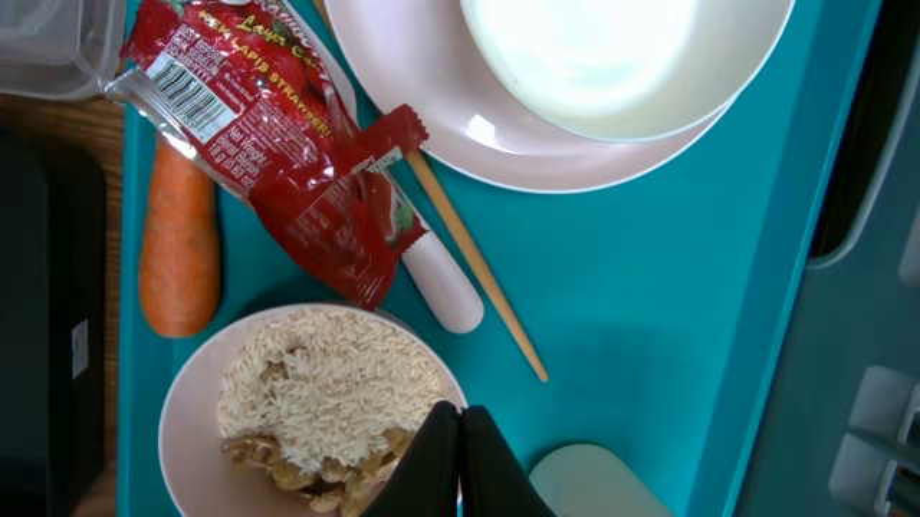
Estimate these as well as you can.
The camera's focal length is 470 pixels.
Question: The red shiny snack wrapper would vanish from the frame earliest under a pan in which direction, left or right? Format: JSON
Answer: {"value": "right"}

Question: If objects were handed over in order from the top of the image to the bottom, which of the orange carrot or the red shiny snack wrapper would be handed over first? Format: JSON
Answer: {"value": "the red shiny snack wrapper"}

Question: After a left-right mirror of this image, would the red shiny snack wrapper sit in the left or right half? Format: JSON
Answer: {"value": "right"}

